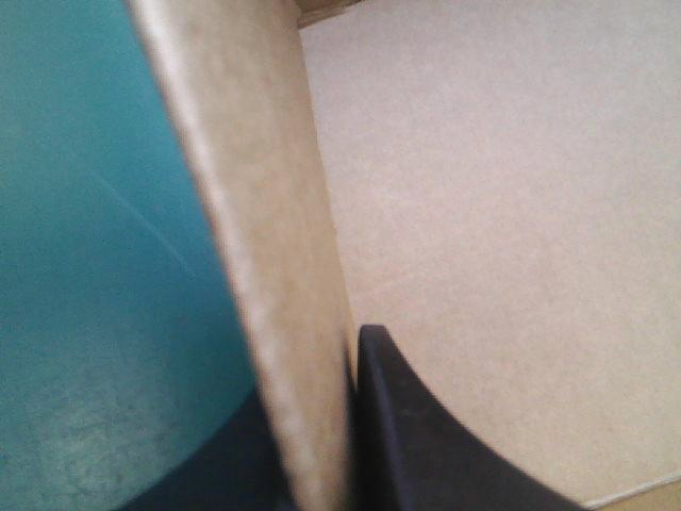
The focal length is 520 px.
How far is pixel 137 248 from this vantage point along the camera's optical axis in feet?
0.742

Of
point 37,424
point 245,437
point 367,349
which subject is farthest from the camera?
point 37,424

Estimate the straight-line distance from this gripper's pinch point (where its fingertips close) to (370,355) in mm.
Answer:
21

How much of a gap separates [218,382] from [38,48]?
0.163 m

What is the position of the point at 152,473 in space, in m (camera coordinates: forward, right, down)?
(0.224, -0.077, 0.103)

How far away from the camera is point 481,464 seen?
67mm

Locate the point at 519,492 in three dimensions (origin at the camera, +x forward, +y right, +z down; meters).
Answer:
(0.061, 0.021, 0.030)

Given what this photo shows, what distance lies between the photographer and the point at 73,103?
227 mm

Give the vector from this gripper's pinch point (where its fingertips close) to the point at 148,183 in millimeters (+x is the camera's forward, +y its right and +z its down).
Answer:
(107, -82, -51)

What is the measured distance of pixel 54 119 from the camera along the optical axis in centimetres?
22.7

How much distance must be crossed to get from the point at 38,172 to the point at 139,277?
62 millimetres

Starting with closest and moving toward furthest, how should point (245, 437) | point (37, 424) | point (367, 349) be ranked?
point (245, 437), point (367, 349), point (37, 424)

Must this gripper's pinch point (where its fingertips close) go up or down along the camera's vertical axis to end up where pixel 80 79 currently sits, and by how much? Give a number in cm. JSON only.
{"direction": "up", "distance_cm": 9.6}

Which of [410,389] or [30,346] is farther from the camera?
[30,346]

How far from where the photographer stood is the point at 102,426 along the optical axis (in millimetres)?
223

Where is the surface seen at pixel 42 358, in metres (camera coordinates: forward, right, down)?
(0.223, -0.123, 0.054)

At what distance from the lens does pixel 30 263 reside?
0.736ft

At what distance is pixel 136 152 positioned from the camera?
22.8 centimetres

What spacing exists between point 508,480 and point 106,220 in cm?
20.4

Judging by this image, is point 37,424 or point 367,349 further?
point 37,424

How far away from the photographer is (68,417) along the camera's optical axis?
22.2 cm

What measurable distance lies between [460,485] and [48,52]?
24.0cm

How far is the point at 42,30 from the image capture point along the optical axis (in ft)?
0.749

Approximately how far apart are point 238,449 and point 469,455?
0.101 ft

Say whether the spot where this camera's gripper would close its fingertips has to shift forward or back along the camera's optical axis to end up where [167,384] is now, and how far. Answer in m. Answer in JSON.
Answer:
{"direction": "forward", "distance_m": 0.105}

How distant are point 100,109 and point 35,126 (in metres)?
0.028
